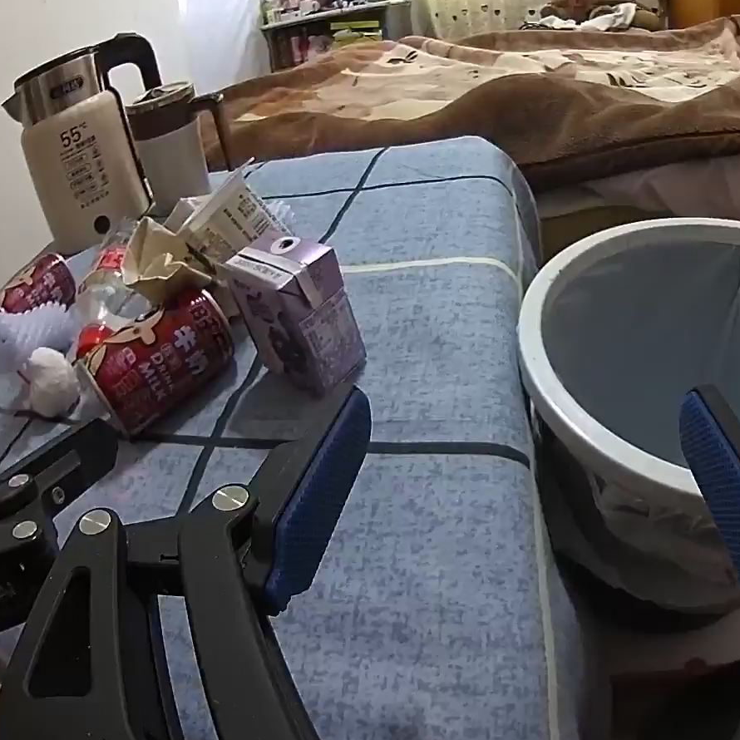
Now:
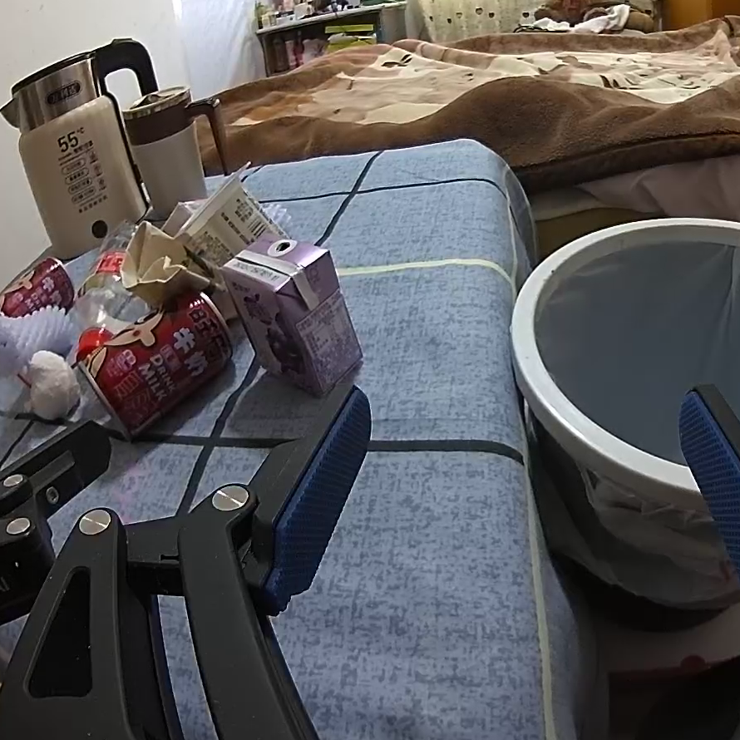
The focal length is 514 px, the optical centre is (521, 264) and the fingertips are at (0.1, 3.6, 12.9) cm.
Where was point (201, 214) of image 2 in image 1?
[203, 210]
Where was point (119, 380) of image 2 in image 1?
[118, 378]
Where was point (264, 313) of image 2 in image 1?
[267, 312]
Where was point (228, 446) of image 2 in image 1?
[228, 446]
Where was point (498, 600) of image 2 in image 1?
[503, 607]
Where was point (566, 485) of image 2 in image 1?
[572, 489]
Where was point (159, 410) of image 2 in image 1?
[158, 409]
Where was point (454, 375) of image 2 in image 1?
[458, 375]
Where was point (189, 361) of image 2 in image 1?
[189, 359]
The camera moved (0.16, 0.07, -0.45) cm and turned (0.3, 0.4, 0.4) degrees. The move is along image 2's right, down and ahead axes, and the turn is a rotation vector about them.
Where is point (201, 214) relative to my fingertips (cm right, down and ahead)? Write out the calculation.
In image 1: (203, 210)
Lens distortion: too large to triangulate
Depth: about 25.9 cm
Right of the camera: about -18.8 cm
Down from the camera: about -2.9 cm
From the fingertips = (right, down, depth) - fingertips = (-18.8, -2.9, 25.9) - (0.1, 3.6, 12.9) = (-18.9, -6.5, 13.0) cm
If I closed now, would that point be between the fingertips? no
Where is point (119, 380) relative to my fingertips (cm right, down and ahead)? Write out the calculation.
In image 1: (118, 378)
Lens distortion: too large to triangulate
Depth: about 19.1 cm
Right of the camera: about -19.9 cm
Down from the camera: about 5.7 cm
From the fingertips = (right, down, depth) - fingertips = (-19.9, 5.7, 19.1) - (0.1, 3.6, 12.9) = (-20.0, 2.1, 6.2) cm
If I closed now, would that point be between the fingertips? no
